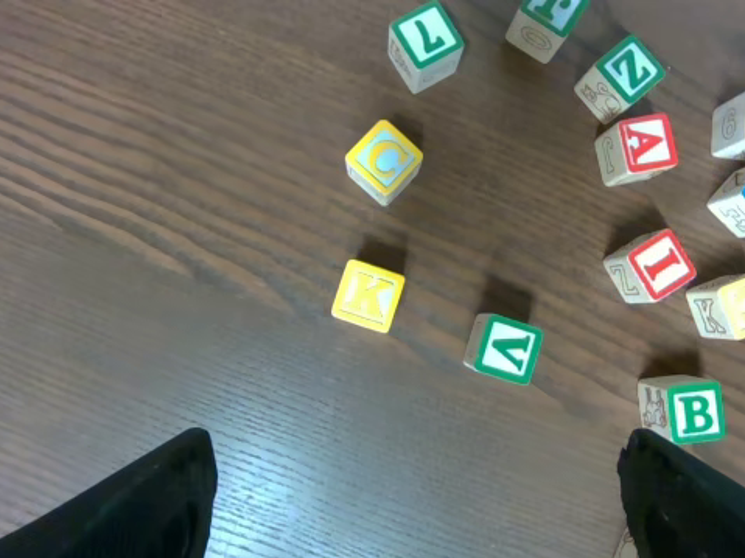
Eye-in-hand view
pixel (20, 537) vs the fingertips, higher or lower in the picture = lower
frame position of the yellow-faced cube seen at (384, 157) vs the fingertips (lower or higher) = higher
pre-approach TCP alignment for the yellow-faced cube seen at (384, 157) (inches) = left by 0.6, up by 0.6
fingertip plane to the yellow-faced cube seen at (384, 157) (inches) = 7.4
